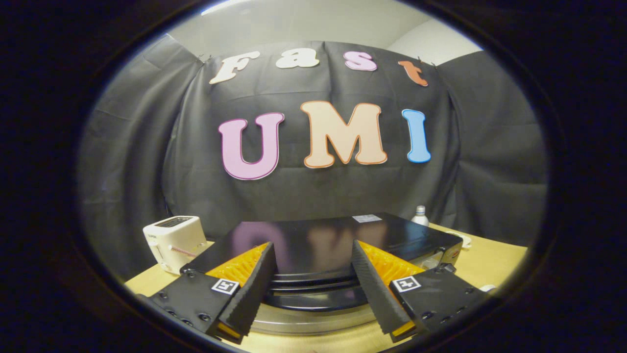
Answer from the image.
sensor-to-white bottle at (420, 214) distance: 39 cm
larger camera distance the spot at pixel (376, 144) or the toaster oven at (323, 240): the spot at pixel (376, 144)
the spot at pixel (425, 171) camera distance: 66 cm
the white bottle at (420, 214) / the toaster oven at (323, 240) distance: 35 cm
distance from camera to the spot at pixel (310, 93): 60 cm
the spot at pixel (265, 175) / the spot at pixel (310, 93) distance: 45 cm
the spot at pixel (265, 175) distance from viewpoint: 60 cm
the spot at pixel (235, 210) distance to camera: 60 cm
